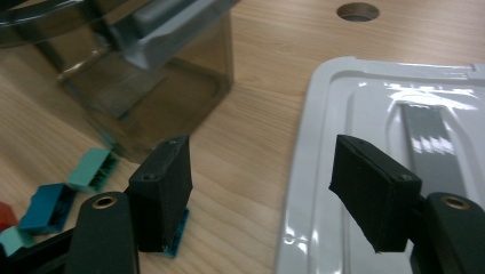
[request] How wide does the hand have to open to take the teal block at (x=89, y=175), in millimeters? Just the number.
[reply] 34
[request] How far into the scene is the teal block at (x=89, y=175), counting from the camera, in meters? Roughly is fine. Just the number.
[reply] 0.18
